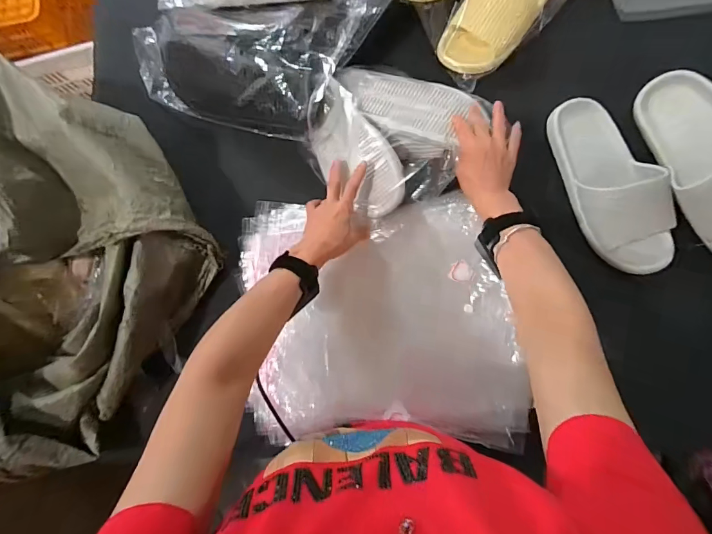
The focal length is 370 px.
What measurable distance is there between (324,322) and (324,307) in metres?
0.023

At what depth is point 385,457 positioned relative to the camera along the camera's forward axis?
279mm

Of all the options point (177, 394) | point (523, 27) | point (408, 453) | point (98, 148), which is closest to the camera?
point (408, 453)

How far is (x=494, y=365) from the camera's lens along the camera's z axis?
0.537m

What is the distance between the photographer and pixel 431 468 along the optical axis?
0.264m

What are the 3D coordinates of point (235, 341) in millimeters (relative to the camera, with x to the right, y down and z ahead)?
(-116, 72, 361)

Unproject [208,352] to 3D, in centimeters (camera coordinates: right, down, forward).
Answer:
(-13.7, 7.9, 34.5)

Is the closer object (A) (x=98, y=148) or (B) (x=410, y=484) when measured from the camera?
(B) (x=410, y=484)

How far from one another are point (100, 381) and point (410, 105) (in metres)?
0.619

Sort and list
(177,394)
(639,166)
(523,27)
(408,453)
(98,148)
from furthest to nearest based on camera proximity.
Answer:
(523,27), (639,166), (98,148), (177,394), (408,453)

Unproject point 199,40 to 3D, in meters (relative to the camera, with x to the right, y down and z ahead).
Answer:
(-0.232, -0.336, 0.554)

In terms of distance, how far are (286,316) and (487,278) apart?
29.6 centimetres

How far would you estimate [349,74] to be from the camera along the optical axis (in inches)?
23.28

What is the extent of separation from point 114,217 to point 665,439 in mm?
1214

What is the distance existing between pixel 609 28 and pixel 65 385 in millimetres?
1039

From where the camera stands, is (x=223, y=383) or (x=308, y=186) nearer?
(x=223, y=383)

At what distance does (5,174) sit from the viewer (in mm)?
520

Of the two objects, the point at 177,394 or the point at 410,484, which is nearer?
the point at 410,484

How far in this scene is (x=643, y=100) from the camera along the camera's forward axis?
572 millimetres

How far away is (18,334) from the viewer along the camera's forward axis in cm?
69.3

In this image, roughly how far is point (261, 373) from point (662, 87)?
72.9 cm

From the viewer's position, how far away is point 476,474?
261mm

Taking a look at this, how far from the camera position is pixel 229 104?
598mm
